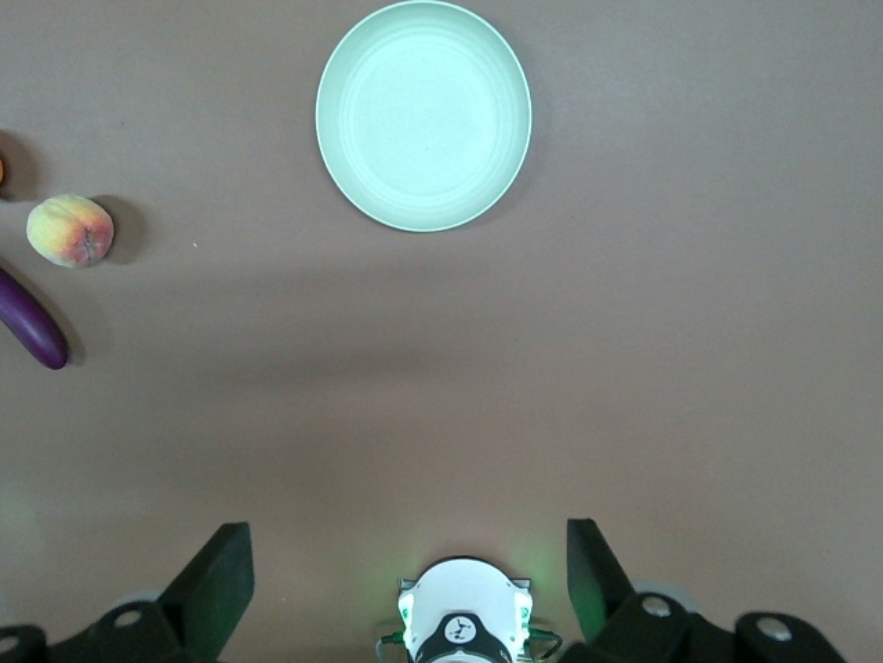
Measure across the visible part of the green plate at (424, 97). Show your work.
Real size ≈ 22.4 cm
Opposite edges: (316, 116), (530, 116)
Size in pixels = 530 - 316 = 214 px
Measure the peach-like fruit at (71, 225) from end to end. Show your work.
Real size ≈ 7.5 cm
Opposite edges: (54, 261), (85, 199)
Size in pixels = √((85 - 54)² + (261 - 199)²) = 69 px
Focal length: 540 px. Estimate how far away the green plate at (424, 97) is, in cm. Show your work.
Depth = focal length · real size / size in pixels = 540 · 22.4 / 214 = 56.5 cm
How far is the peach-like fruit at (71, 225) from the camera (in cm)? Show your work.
Depth = focal length · real size / size in pixels = 540 · 7.5 / 69 = 58.7 cm
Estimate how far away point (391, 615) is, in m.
0.782
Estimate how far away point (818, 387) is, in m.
0.644
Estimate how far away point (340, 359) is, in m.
0.663
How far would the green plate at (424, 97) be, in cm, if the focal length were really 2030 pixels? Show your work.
Depth = focal length · real size / size in pixels = 2030 · 22.4 / 214 = 212.5 cm
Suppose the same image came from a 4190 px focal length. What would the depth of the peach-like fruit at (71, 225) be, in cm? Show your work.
Depth = focal length · real size / size in pixels = 4190 · 7.5 / 69 = 455.4 cm
